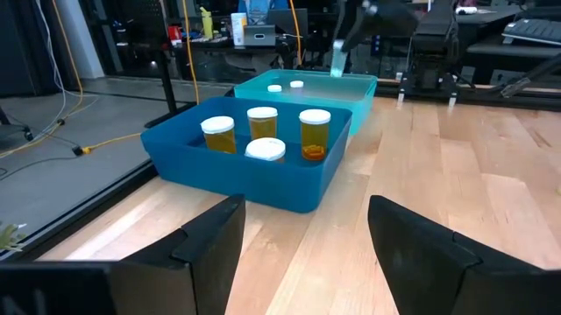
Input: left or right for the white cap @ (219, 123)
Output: left
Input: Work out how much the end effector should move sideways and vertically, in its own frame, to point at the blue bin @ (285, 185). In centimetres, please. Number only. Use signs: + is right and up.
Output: -0.8, -7.5
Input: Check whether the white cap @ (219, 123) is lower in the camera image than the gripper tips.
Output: no
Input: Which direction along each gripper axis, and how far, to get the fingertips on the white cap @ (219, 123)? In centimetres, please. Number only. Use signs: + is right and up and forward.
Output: -9.9, -3.1, 29.2
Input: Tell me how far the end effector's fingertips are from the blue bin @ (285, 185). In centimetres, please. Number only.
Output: 20.1
